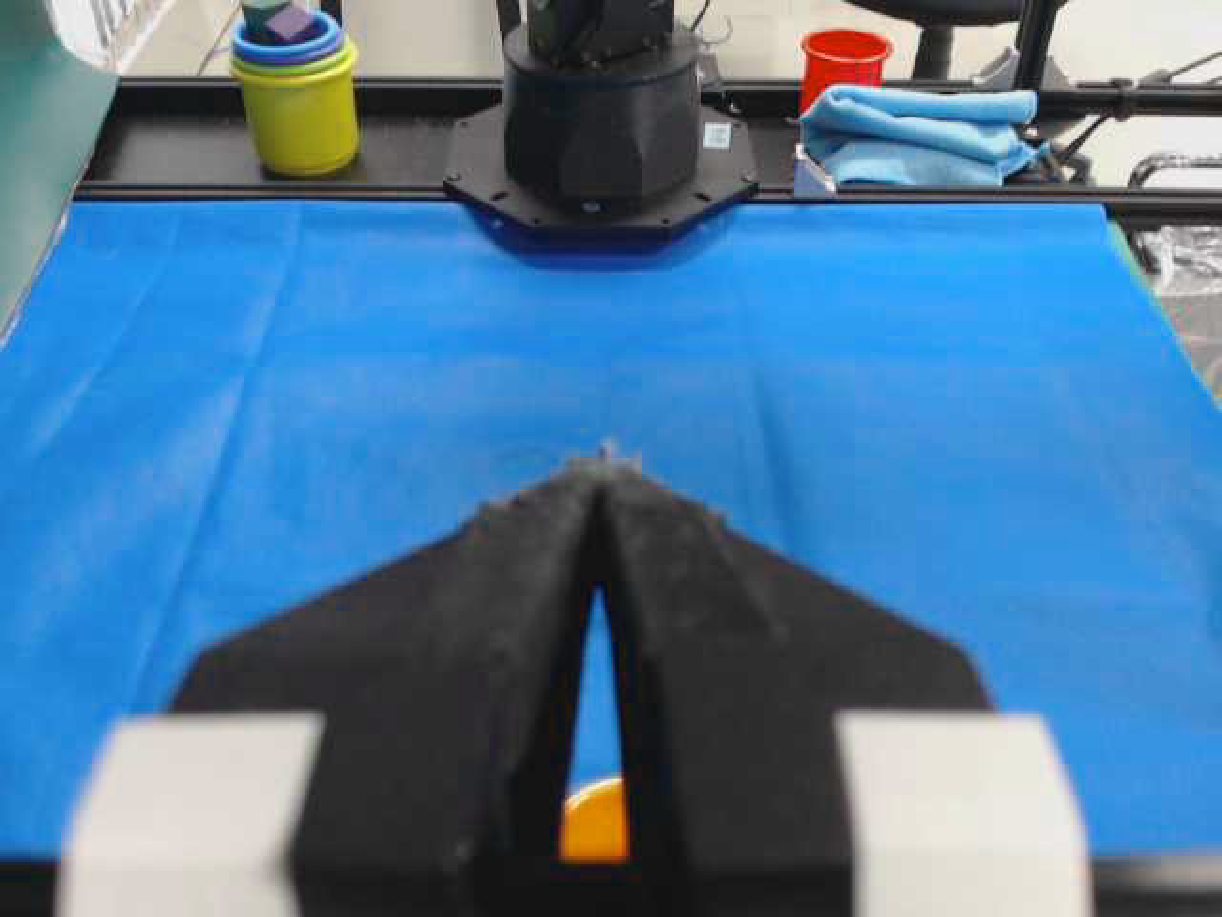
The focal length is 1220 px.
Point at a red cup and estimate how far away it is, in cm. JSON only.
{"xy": [844, 63], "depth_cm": 90.5}
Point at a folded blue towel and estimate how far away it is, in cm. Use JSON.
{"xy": [917, 134], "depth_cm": 85.5}
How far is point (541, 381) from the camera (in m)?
0.65
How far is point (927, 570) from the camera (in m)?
0.54
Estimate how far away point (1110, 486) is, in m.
0.59
